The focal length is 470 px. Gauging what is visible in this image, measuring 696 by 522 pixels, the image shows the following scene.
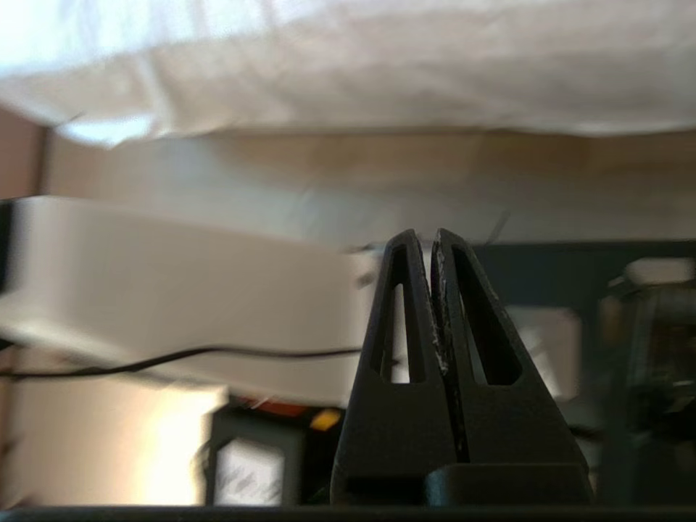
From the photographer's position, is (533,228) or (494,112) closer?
(494,112)

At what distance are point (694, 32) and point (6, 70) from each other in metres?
1.017

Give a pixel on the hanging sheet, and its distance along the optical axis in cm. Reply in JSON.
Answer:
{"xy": [438, 64], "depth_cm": 45.3}

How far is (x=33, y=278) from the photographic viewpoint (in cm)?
25.4

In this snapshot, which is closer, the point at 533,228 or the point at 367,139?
the point at 533,228

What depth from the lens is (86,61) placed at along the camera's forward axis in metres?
0.722

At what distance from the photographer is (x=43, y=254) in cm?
25.6

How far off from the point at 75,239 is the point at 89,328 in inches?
1.86

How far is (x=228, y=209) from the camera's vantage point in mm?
1369

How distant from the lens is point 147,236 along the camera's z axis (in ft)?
0.924

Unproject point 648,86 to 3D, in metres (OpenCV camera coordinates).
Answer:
(0.265, -0.154, 0.390)

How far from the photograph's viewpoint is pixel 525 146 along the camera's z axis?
0.832 m

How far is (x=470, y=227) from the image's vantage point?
923 millimetres

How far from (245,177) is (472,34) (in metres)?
1.002

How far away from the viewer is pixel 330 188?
1146mm

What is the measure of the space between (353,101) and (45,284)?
0.438 meters

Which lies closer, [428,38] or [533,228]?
[428,38]

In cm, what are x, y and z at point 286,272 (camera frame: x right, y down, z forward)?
(-4.2, 0.8, 33.5)
